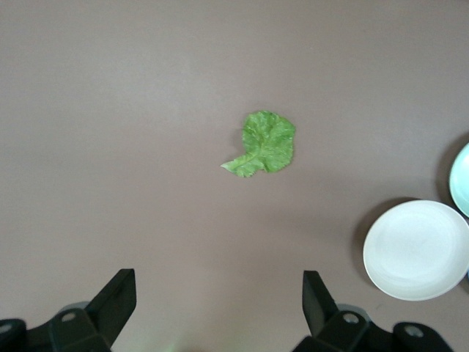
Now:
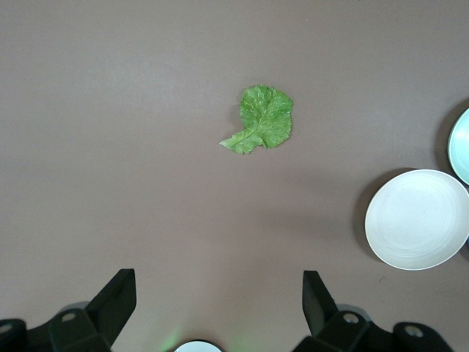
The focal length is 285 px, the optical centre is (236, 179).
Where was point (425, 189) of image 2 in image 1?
[425, 219]
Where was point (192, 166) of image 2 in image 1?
[193, 187]
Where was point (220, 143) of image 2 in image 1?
[222, 165]
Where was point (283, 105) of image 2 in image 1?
[286, 131]
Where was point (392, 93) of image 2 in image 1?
[395, 123]
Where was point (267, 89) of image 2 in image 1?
[270, 114]
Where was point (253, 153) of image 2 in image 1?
[254, 177]
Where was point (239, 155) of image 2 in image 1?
[240, 178]
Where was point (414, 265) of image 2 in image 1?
[412, 294]
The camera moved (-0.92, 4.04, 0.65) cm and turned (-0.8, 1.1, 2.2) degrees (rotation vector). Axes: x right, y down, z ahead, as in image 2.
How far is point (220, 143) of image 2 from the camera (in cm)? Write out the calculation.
In image 1: (222, 165)
Lens distortion: small
Corrected for the turn = (222, 165) rotated by (0.8, -1.1, -2.2) degrees = (216, 162)
Parallax in y = 162 − 143 = 19 px
Pixels from centre = 162 − 179 = -17 px
Depth = (focal length × move down − pixels from centre × move ahead) / parallax = (285 × 4.04 − (-17) × 0.65) / 19 = (1151.4 − (-11.05)) / 19 = 1162.45 / 19 = 61.2 cm
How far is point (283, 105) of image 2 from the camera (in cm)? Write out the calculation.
In image 1: (286, 131)
Lens distortion: small
Corrected for the turn = (286, 131) rotated by (0.8, -1.1, -2.2) degrees = (279, 125)
Parallax in y = 125 − 105 = 20 px
Pixels from centre = 125 − 179 = -54 px
Depth = (focal length × move down − pixels from centre × move ahead) / parallax = (285 × 4.04 − (-54) × 0.65) / 20 = (1151.4 − (-35.1)) / 20 = 1186.5 / 20 = 59.3 cm
